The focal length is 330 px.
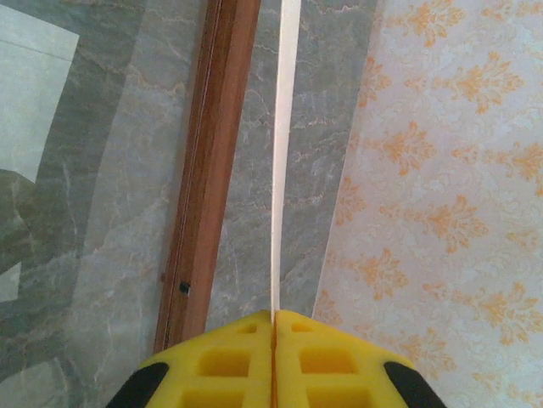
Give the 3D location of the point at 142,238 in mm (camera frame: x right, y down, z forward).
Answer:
(-57, 16, 142)

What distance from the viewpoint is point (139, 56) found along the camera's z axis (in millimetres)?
124

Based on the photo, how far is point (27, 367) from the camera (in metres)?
0.11

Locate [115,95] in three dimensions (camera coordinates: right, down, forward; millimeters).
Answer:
(-58, -38, 120)

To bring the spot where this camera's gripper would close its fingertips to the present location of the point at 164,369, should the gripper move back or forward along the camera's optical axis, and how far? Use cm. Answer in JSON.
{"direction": "back", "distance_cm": 3.1}

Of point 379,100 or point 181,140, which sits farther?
point 379,100

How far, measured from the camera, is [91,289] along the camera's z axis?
0.416 ft

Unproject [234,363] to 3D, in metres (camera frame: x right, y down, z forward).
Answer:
(-0.009, 0.035, 0.072)

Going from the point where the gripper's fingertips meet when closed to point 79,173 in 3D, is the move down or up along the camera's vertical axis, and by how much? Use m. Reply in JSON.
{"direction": "up", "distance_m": 0.045}

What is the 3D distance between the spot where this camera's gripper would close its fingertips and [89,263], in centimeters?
7.8

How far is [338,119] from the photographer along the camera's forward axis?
27.9 cm

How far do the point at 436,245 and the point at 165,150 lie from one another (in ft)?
1.00

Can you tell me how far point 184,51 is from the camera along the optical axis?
140 mm

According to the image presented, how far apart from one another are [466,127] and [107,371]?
14.24 inches

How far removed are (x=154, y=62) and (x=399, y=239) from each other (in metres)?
0.32

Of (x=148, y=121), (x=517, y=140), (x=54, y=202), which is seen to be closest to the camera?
(x=54, y=202)

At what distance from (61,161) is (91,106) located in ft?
0.07

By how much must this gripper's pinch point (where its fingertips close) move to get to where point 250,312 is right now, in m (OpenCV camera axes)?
(-0.017, 0.040, 0.131)

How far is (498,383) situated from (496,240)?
0.14 meters

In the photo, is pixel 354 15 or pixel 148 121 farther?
pixel 354 15

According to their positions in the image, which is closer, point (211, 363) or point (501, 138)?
point (211, 363)

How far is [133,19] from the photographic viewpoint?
4.70 inches

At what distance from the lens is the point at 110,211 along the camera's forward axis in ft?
0.42

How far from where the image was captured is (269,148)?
20.5cm

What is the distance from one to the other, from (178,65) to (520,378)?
0.38 metres

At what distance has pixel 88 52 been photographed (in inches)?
4.32

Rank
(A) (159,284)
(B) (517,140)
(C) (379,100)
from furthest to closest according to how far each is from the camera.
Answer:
(C) (379,100)
(B) (517,140)
(A) (159,284)
